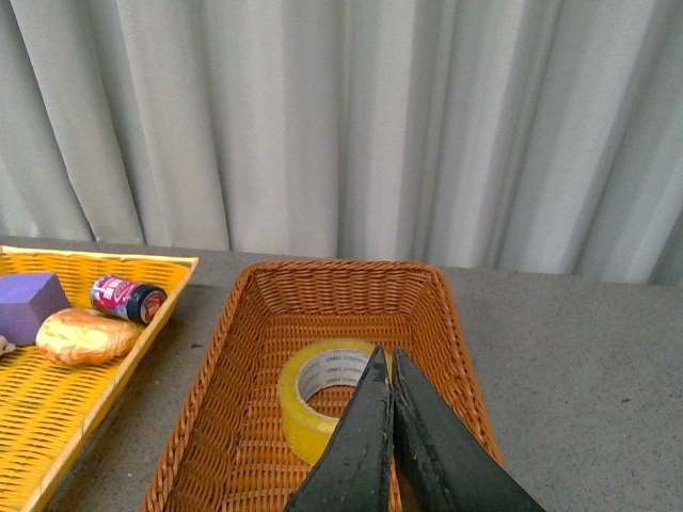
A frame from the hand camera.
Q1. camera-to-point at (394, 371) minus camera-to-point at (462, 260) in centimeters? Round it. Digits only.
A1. -59

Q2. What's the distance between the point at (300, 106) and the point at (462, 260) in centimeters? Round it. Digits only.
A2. 34

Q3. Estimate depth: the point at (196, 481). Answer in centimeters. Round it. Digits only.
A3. 31

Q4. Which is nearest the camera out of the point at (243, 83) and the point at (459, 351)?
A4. point at (459, 351)

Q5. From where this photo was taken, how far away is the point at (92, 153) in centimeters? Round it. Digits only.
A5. 59

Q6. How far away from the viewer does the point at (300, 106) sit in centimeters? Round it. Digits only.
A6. 54

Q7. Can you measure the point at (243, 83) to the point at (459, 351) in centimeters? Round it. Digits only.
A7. 43

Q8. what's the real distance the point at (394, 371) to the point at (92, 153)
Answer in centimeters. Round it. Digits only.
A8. 65

